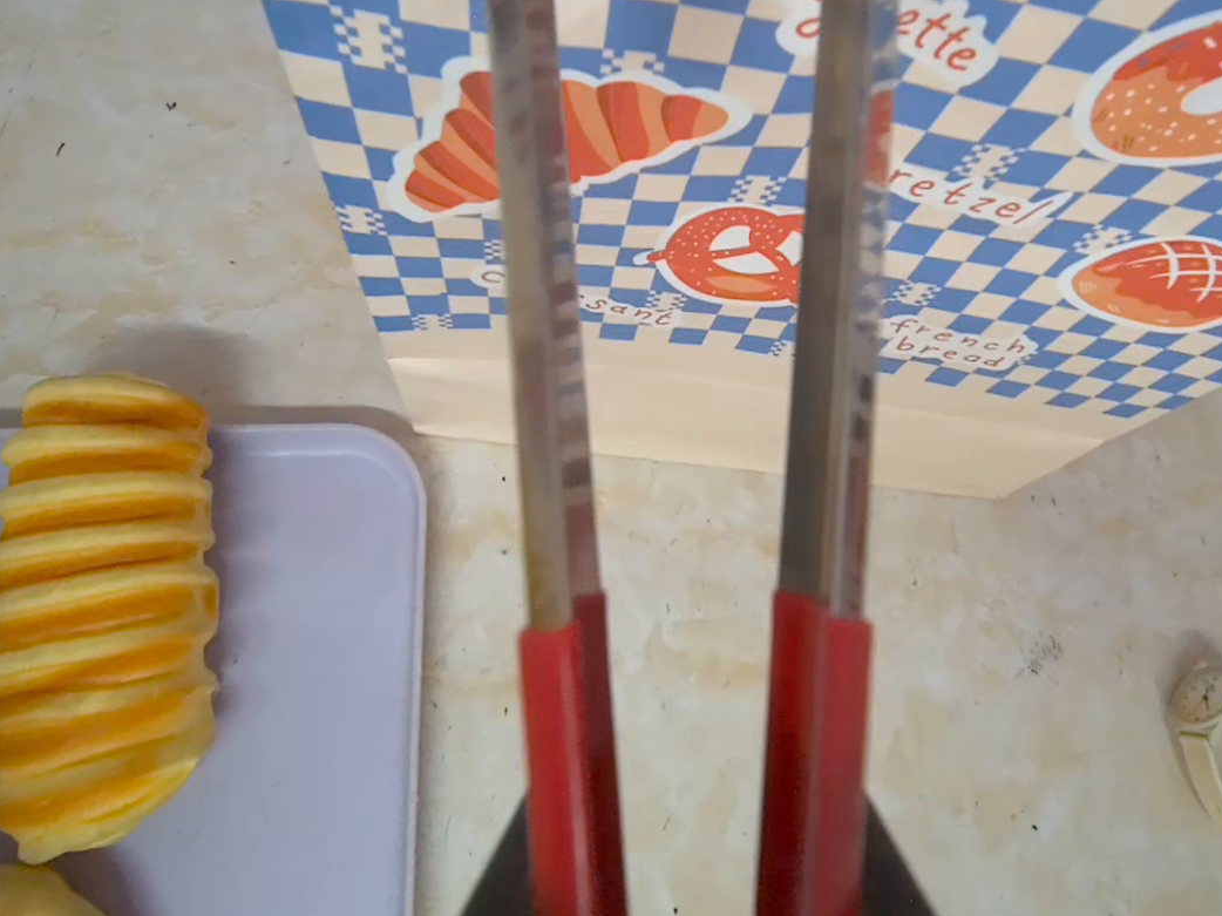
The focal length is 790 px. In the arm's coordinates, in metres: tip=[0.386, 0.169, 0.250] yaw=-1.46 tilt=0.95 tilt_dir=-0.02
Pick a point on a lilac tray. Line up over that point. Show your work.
Lilac tray: pixel (256, 884)
Going straight down, the gripper lands at: (566, 793)
Gap right in the image ≈ -0.103 m
Gap up in the image ≈ -0.025 m
Image right, in the arm's axes = (cos(yaw), sin(yaw)) = (cos(-1.46), sin(-1.46)) = (0.111, -0.994)
Image up, in the arm's axes = (-sin(yaw), cos(yaw)) = (0.994, 0.111)
Move = gap right × image right + gap up × image up = -0.103 × (0.111, -0.994) + (-0.025) × (0.994, 0.111) = (-0.036, 0.100) m
Goal = tip + move = (0.386, 0.169) + (-0.036, 0.100) = (0.350, 0.269) m
Distance to move = √((-0.036)² + 0.100²) = 0.106 m
Lined up before moving (within 0.02 m)? 0.106 ≥ 0.02, so no
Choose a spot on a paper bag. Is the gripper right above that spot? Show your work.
Paper bag: pixel (1217, 117)
Going straight down, the gripper lands at: (566, 793)
Gap right in the image ≈ 0.104 m
Gap up in the image ≈ 0.111 m
Image right, in the arm's axes = (cos(yaw), sin(yaw)) = (cos(-1.46), sin(-1.46)) = (0.111, -0.994)
Image up, in the arm's axes = (-sin(yaw), cos(yaw)) = (0.994, 0.111)
Move = gap right × image right + gap up × image up = 0.104 × (0.111, -0.994) + 0.111 × (0.994, 0.111) = (0.122, -0.091) m
Goal = tip + move = (0.386, 0.169) + (0.122, -0.091) = (0.508, 0.078) m
Distance to move = √(0.122² + (-0.091)²) = 0.152 m
Lined up (within 0.02 m)? 0.152 ≥ 0.02, so no
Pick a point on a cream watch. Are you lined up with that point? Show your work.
Cream watch: pixel (1217, 699)
Going straight down, the gripper lands at: (566, 793)
Gap right in the image ≈ 0.277 m
Gap up in the image ≈ 0.033 m
Image right, in the arm's axes = (cos(yaw), sin(yaw)) = (cos(-1.46), sin(-1.46)) = (0.111, -0.994)
Image up, in the arm's axes = (-sin(yaw), cos(yaw)) = (0.994, 0.111)
Move = gap right × image right + gap up × image up = 0.277 × (0.111, -0.994) + 0.033 × (0.994, 0.111) = (0.064, -0.272) m
Goal = tip + move = (0.386, 0.169) + (0.064, -0.272) = (0.450, -0.103) m
Distance to move = √(0.064² + (-0.272)²) = 0.279 m
Lined up (within 0.02 m)? 0.279 ≥ 0.02, so no
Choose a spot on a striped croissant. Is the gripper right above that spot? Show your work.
Striped croissant: pixel (92, 718)
Going straight down, the gripper lands at: (566, 793)
Gap right in the image ≈ -0.151 m
Gap up in the image ≈ 0.021 m
Image right, in the arm's axes = (cos(yaw), sin(yaw)) = (cos(-1.46), sin(-1.46)) = (0.111, -0.994)
Image up, in the arm's axes = (-sin(yaw), cos(yaw)) = (0.994, 0.111)
Move = gap right × image right + gap up × image up = -0.151 × (0.111, -0.994) + 0.021 × (0.994, 0.111) = (0.004, 0.152) m
Goal = tip + move = (0.386, 0.169) + (0.004, 0.152) = (0.390, 0.321) m
Distance to move = √(0.004² + 0.152²) = 0.152 m
Lined up (within 0.02 m)? 0.152 ≥ 0.02, so no
